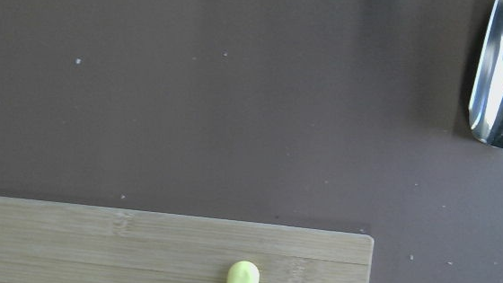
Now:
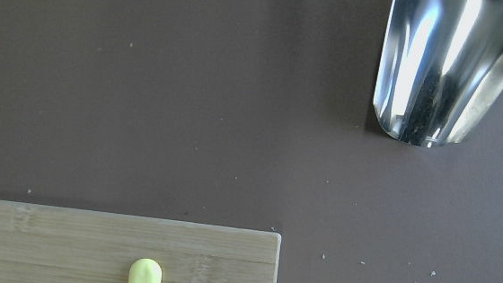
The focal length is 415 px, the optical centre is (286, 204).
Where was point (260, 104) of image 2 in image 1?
[350, 110]
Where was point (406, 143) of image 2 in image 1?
[493, 146]
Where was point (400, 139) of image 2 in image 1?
[488, 143]
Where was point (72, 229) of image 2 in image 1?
[169, 232]
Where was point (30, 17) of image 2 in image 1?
[123, 24]
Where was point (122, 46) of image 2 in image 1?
[215, 53]
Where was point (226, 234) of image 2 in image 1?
[321, 236]
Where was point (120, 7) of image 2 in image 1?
[214, 15]
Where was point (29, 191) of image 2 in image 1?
[122, 197]
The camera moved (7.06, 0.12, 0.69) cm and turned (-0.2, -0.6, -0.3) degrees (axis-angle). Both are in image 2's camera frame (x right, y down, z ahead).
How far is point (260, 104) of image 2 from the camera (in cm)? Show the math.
Match in image 1: (350, 110)
Lens distortion: small
Without the rotation = (350, 110) rotated by (0.2, 0.6, 0.3) degrees = (355, 109)
Disparity in x = 355 - 260 = 95 px
Pixels from centre = 355 - 286 = 69 px
Depth = (focal length * move right - pixels from centre * move ahead) / disparity = (415 * 7.06 - 69 * 0.69) / 95 = (2929.9 - 47.61) / 95 = 2882.29 / 95 = 30.3 cm
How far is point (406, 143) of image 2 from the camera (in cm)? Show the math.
Match in image 1: (493, 146)
Lens distortion: small
Without the rotation = (493, 146) rotated by (0.2, 0.6, 0.3) degrees = (499, 145)
Disparity in x = 499 - 406 = 93 px
Pixels from centre = 499 - 286 = 213 px
Depth = (focal length * move right - pixels from centre * move ahead) / disparity = (415 * 7.06 - 213 * 0.69) / 93 = (2929.9 - 146.97) / 93 = 2782.93 / 93 = 29.9 cm
